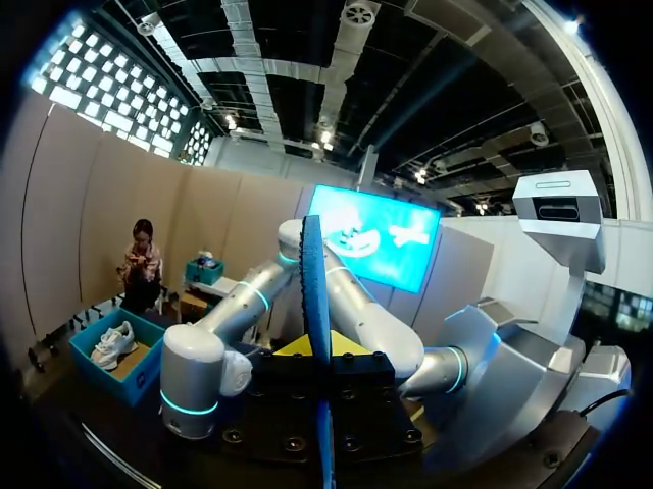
- the spot at (448,284)-the spot at (332,103) closer to camera: The spot at (448,284).
- farther target (the spot at (384,212), the spot at (261,207)): The spot at (261,207).
- the spot at (271,131) minus the spot at (171,169) depth: 3.99 m.
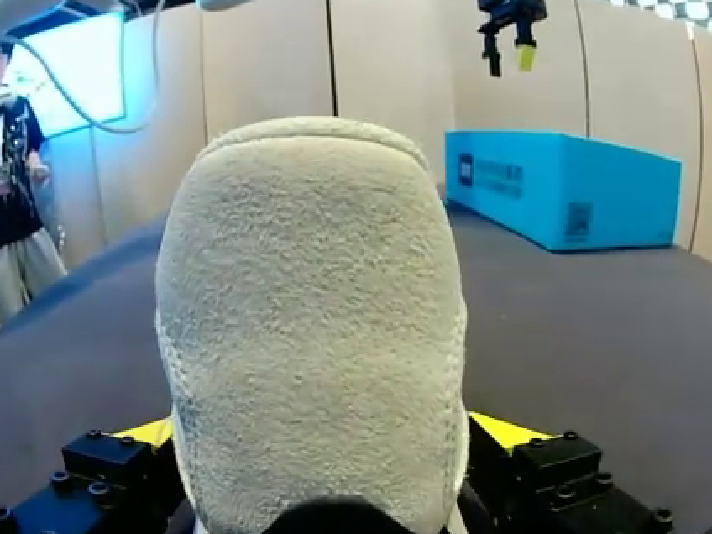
- the spot at (56,293)-the spot at (157,434) closer to camera: The spot at (157,434).
- farther target (the spot at (222,78), the spot at (123,487)): The spot at (222,78).
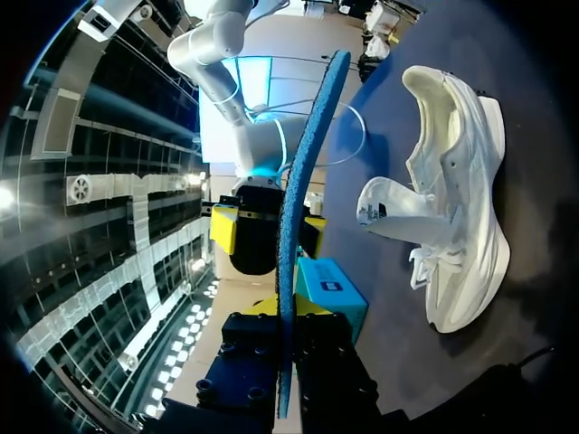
- the spot at (182,327)-the spot at (264,86) closer to camera: The spot at (264,86).
- farther target (the spot at (161,274), the spot at (320,184)): The spot at (161,274).
